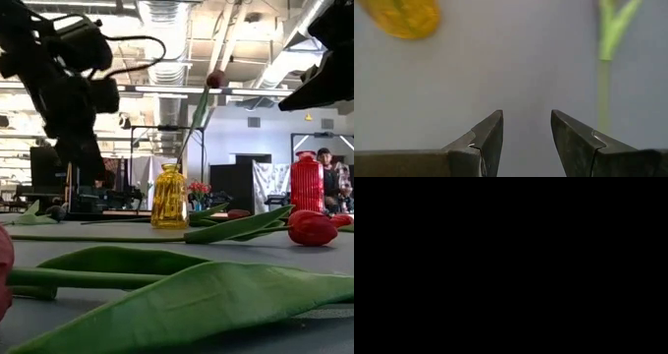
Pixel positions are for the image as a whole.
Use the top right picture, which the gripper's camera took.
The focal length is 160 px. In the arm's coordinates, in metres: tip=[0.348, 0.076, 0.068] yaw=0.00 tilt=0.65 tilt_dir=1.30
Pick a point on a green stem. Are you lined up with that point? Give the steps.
Green stem: pixel (604, 93)
Going straight down, the gripper lands at: (509, 124)
Error right in the picture ~ 0.131 m
Error up in the picture ~ 0.042 m
Picture right, in the arm's axes = (cos(yaw), sin(yaw)) = (cos(0.00), sin(0.00)) = (1.000, 0.000)
Picture up, in the arm's axes = (-sin(yaw), cos(yaw)) = (0.000, 1.000)
Move = error right * picture right + error up * picture up = 0.131 * (1.000, 0.000) + 0.042 * (0.000, 1.000) = (0.131, 0.042) m
Goal = tip + move = (0.348, 0.076) + (0.131, 0.042) = (0.479, 0.118) m
Distance to move = sqrt(0.131**2 + 0.042**2) = 0.138 m
Lined up (within 0.02 m)? 0.138 >= 0.02, so no
